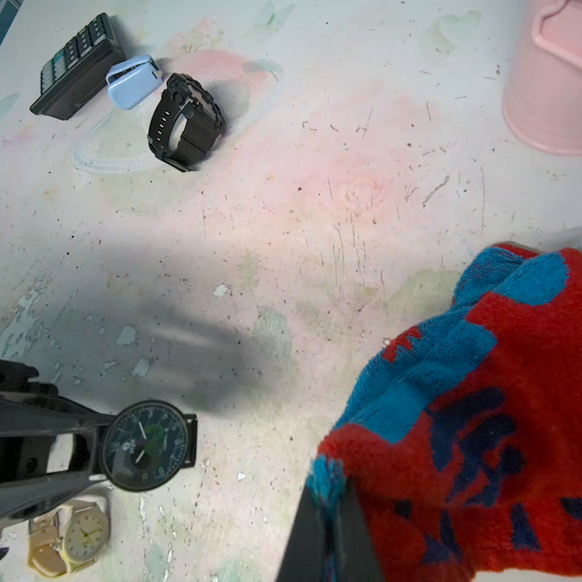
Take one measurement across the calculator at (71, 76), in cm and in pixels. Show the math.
Real span ~ 12.8 cm
Edge pixels: (34, 113), (114, 35)
Span in the image = sqrt((114 - 34)**2 + (113 - 35)**2) = 112 px
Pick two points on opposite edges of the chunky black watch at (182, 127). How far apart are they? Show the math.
Real span ~ 7.4 cm
Edge pixels: (164, 161), (203, 89)
Span in the image = sqrt((203 - 164)**2 + (161 - 89)**2) = 82 px
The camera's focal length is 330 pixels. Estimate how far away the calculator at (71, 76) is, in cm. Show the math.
Distance = focal length * real span / span in the image = 330 * 12.8 / 112 = 37.7 cm
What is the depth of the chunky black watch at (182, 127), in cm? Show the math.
Distance = focal length * real span / span in the image = 330 * 7.4 / 82 = 29.8 cm
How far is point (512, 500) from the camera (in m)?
0.158
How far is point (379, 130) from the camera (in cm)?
28.1
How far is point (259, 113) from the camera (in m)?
0.328
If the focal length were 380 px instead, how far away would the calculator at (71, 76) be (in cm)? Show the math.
Distance = focal length * real span / span in the image = 380 * 12.8 / 112 = 43.4 cm
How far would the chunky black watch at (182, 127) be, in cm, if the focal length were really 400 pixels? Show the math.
Distance = focal length * real span / span in the image = 400 * 7.4 / 82 = 36.1 cm
